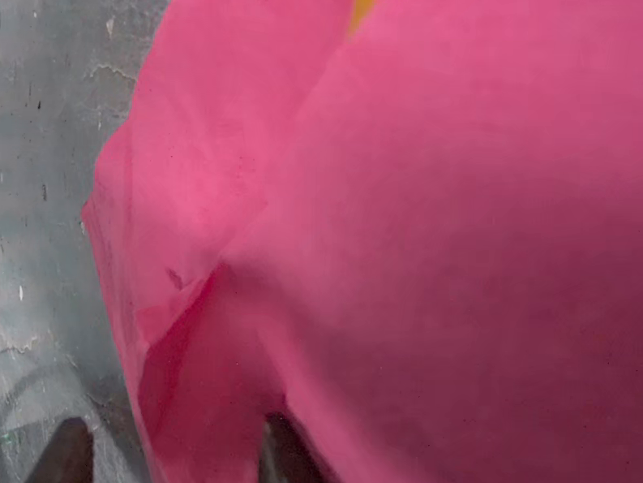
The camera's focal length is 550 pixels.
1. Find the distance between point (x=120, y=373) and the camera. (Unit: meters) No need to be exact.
0.16 m
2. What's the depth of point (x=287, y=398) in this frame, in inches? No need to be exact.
4 in
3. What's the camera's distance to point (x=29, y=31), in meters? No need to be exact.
0.19 m
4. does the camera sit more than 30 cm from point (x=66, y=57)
no
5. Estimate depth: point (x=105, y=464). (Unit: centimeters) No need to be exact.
19 cm
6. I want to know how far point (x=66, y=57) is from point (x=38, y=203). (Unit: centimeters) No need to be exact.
7 cm
